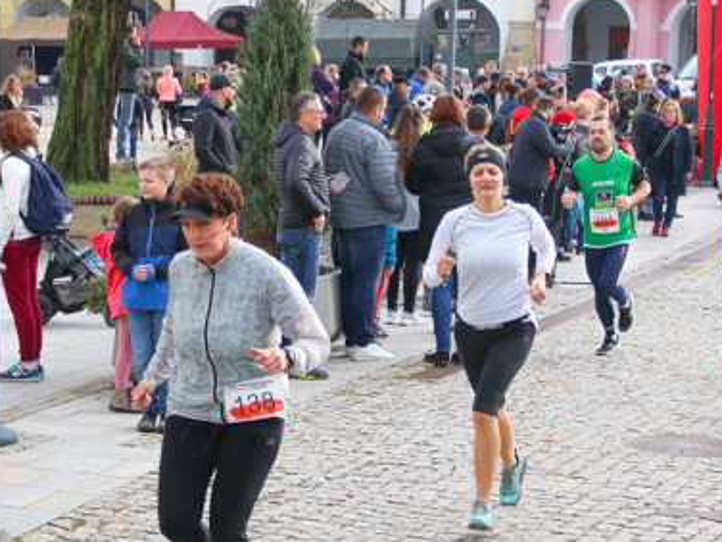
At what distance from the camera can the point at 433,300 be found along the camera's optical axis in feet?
40.9

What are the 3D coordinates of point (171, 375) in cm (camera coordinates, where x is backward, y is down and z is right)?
(-619, 39, -71)

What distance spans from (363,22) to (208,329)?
4446cm

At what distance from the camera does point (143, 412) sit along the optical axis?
10.2 m

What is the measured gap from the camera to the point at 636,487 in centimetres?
881

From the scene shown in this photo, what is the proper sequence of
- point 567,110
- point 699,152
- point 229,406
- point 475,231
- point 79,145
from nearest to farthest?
1. point 229,406
2. point 475,231
3. point 567,110
4. point 79,145
5. point 699,152

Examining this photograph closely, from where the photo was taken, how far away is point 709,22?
28.6 meters

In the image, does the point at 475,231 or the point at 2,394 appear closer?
the point at 475,231

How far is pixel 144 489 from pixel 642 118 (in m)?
14.0

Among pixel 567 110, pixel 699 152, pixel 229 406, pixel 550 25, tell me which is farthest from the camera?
pixel 550 25

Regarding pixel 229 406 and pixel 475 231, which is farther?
pixel 475 231

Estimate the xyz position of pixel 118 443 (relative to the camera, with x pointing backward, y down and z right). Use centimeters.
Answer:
(-964, 100, -141)

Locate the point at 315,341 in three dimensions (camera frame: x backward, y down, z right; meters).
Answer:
(-6.13, 0.26, -0.17)

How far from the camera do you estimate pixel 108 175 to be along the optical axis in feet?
73.5

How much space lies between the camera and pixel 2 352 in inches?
482

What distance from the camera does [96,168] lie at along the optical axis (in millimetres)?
22285

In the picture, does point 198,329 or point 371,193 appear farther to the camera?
point 371,193

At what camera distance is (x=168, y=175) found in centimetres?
967

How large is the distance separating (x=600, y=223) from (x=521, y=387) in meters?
1.58

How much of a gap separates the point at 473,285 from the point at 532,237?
446 mm

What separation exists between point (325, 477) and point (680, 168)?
514 inches

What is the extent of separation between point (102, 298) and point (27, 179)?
186 centimetres

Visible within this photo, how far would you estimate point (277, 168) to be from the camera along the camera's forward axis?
1171 centimetres
